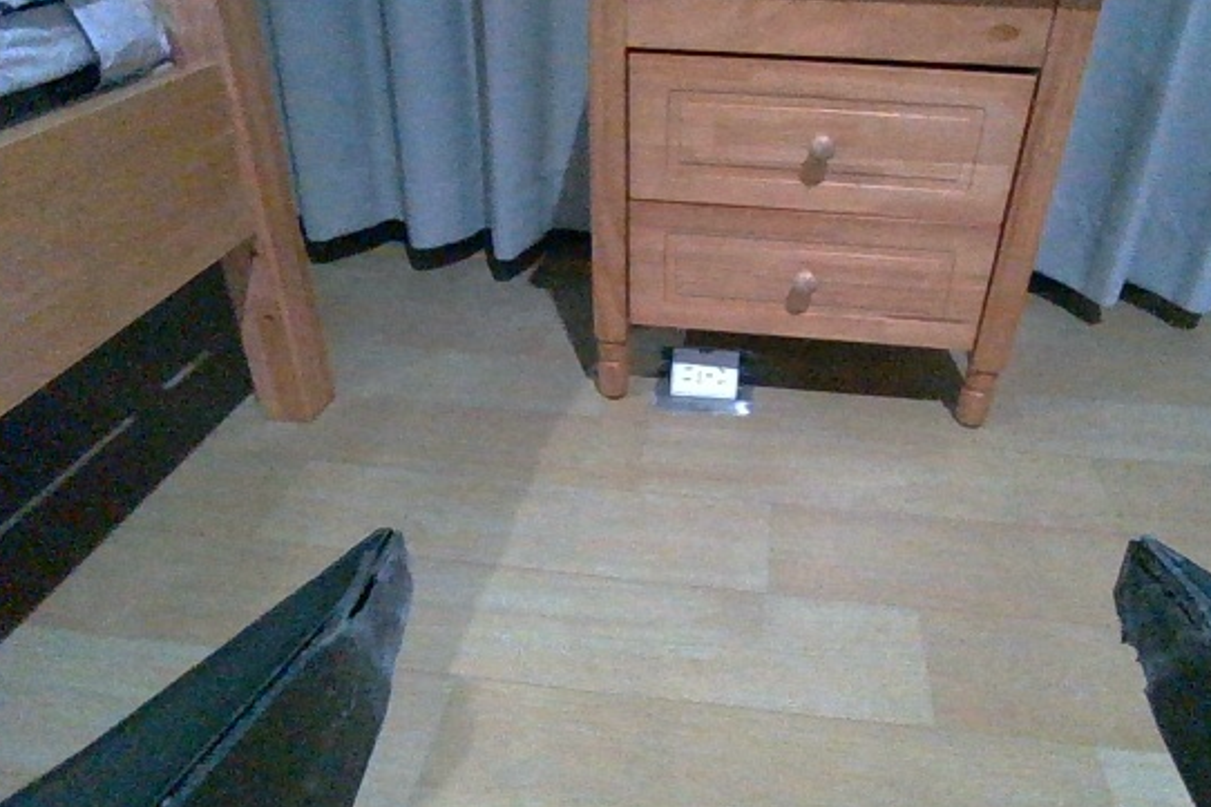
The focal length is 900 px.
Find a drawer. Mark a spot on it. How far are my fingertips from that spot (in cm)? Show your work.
Where the fingertips would meet: pixel (758, 569), depth ≈ 10.2 cm
Drawer: pixel (908, 144), depth ≈ 83.4 cm
Forward = object depth − fingertip depth = 83.4 − 10.2 = 73.2 cm
Right of the fingertips ≈ 20.4 cm
Down from the fingertips ≈ -24.4 cm
Total distance = √(forward² + right² + down²) = √(73.2² + 20.4² + (-24.4)²) = 79.8 cm
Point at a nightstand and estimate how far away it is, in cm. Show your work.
Location: (832, 101)
Opposite edges: (591, 142), (1052, 179)
Span in the image = √((1052 − 591)² + (179 − 142)²) = 462 px
True span ≈ 43.3 cm
Depth = focal length × true span ÷ span in the image = 900 × 43.3 ÷ 462 = 84.4 cm
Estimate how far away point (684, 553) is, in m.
0.844
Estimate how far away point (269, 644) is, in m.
0.079
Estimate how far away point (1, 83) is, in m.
0.591
